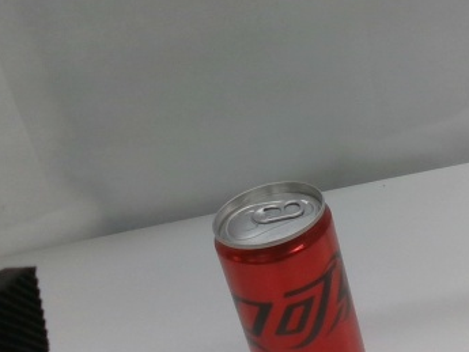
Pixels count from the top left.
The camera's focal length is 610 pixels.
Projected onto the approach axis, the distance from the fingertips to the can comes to 12.6 cm.
